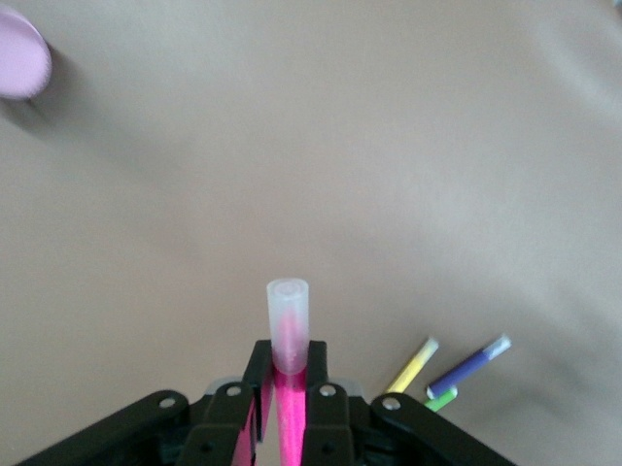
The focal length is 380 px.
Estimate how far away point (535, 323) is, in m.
0.507
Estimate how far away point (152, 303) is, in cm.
46.4
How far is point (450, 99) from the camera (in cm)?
41.4
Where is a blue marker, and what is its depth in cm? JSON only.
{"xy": [482, 356], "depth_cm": 50.9}
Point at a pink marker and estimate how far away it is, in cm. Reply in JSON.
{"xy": [288, 293], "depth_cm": 13.4}
